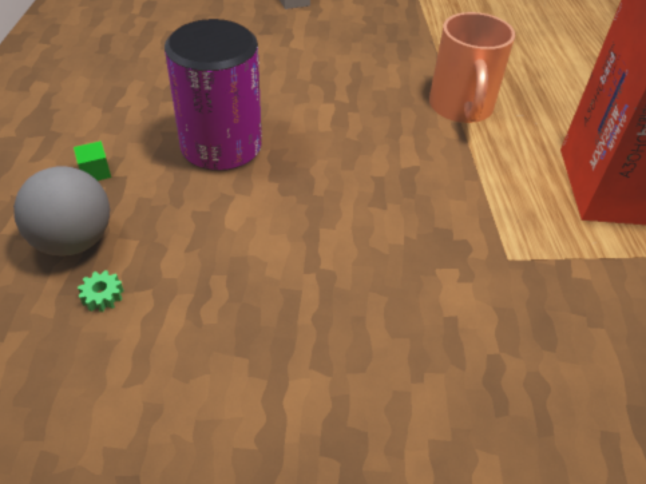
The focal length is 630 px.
whats closer to the camera the spot at column 434, row 28 or the mug at column 470, row 66
Answer:
The mug at column 470, row 66
What's the distance from my viewpoint to the ball at column 62, row 210? Write numbers in words.
Answer:
Forty-four centimetres
At what distance from the camera does the can at column 216, row 92 appear? Write numbers in words.
Answer:
Forty-nine centimetres
Quick one: depth of the spot at column 173, row 68? Write numbers in words.
Answer:
Forty-eight centimetres
How far is the spot at column 447, row 260 from where the picture was taken? Write numbers in words.
Answer:
Forty-nine centimetres
